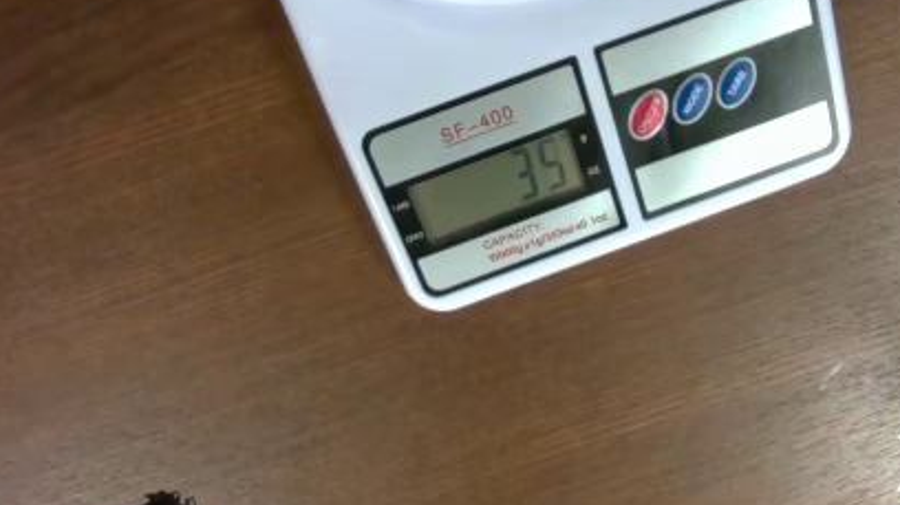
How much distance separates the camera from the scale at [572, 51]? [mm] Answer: 210 mm
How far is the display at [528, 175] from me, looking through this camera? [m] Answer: 0.221 m
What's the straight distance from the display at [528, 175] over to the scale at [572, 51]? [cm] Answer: 3.9 cm
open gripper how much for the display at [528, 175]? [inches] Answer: 0.7 in
